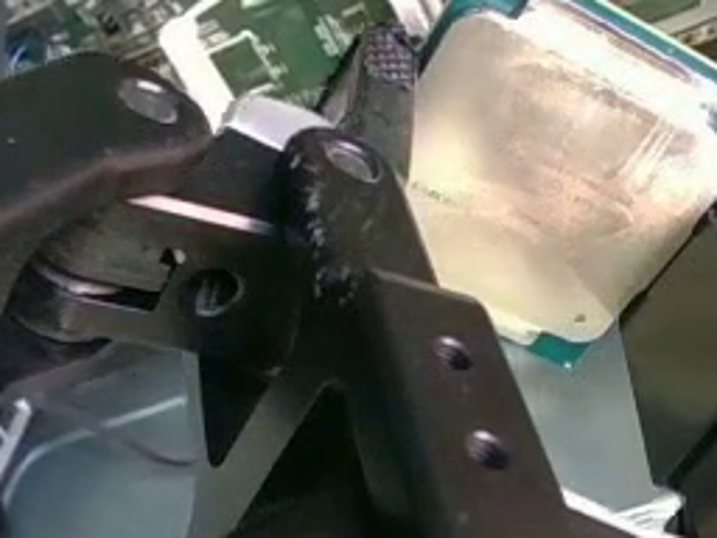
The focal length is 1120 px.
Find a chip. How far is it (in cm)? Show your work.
Location: (572, 163)
Opposite edges: (416, 84), (684, 243)
Size in pixels = √((684 − 416)² + (243 − 84)²) = 312 px
Real size ≈ 4.2 cm
Depth = focal length × real size / size in pixels = 1120 × 4.2 / 312 = 15.1 cm
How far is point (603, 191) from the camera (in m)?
0.145
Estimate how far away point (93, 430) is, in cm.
36.4
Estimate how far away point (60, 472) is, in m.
0.354
